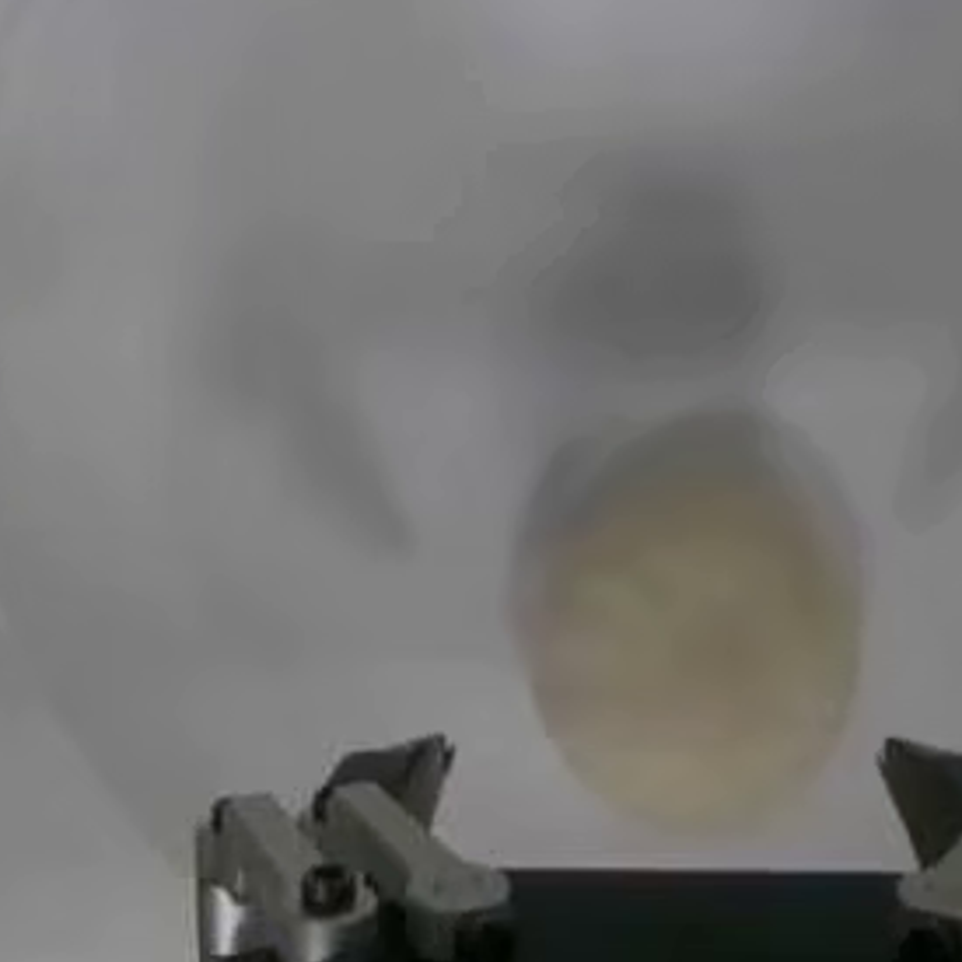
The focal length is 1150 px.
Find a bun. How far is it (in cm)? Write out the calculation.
Location: (690, 613)
Opposite edges: (567, 768), (827, 493)
Span in the image = sqrt((827 - 567)^2 + (768 - 493)^2) = 378 px
True span: about 9.5 cm
Depth = focal length * true span / span in the image = 1150 * 9.5 / 378 = 28.9 cm
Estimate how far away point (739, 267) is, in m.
0.29
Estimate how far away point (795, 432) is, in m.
0.29
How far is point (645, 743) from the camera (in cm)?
28.9
